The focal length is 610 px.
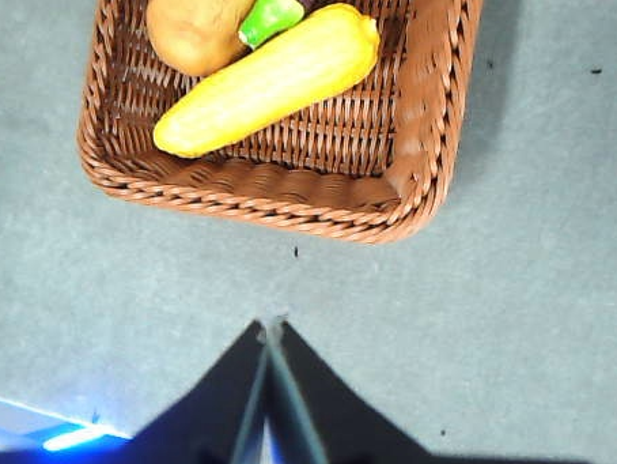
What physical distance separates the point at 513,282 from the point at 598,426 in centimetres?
8.3

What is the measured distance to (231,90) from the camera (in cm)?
31.4

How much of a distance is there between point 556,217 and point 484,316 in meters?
0.064

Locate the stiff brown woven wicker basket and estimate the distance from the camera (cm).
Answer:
(426, 94), 29.9 cm

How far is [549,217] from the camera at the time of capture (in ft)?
1.086

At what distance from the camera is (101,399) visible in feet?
1.242

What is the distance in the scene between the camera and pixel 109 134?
324 mm

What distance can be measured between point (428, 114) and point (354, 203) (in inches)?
2.14

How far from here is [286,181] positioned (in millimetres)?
327

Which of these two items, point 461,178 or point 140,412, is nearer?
point 461,178

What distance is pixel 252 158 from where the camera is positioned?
0.354 meters

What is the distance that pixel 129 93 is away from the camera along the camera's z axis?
335 millimetres

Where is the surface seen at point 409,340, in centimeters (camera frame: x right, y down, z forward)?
(5.6, 6.0, 34.4)

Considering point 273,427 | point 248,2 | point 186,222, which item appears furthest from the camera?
point 186,222

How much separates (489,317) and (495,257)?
1.27 inches

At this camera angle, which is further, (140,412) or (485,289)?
(140,412)

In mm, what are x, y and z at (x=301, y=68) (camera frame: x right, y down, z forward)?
(-4, -82, 304)

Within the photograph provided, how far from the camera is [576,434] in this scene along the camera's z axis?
1.072 feet
